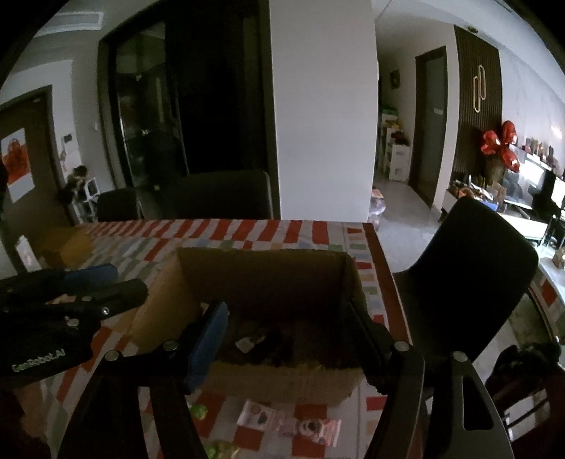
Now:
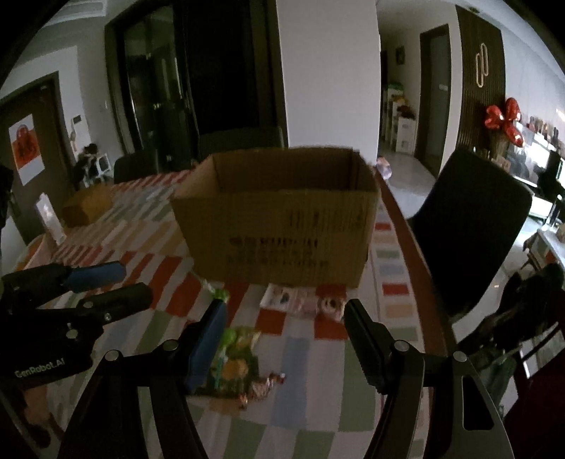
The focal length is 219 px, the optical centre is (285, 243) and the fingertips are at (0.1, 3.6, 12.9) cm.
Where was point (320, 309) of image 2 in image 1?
[298, 431]
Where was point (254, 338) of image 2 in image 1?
[232, 454]
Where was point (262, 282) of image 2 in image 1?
[239, 395]
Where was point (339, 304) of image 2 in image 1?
[318, 427]
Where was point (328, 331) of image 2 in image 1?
[306, 449]
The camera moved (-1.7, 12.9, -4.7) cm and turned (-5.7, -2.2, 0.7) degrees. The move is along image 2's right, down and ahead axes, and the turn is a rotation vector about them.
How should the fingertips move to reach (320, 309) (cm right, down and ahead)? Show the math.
Match in image 1: (298, 431)
Lens distortion: too large to triangulate
Depth ≈ 26.0 cm
Right of the camera ≈ 4.3 cm
Down from the camera ≈ 8.1 cm
Offset = (right, down, depth) - fingertips = (4.3, 8.1, 26.0) - (0.1, 3.6, 12.9) = (4.2, 4.5, 13.1) cm
If I closed now, would that point be between the fingertips? no
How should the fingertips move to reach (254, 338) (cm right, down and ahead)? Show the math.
Match in image 1: (232, 454)
Lens distortion: too large to triangulate
Depth ≈ 23.8 cm
Right of the camera ≈ -3.7 cm
Down from the camera ≈ 11.2 cm
Offset = (right, down, depth) - fingertips = (-3.7, 11.2, 23.8) - (0.1, 3.6, 12.9) = (-3.8, 7.6, 10.9) cm
If I closed now, would that point be between the fingertips? no
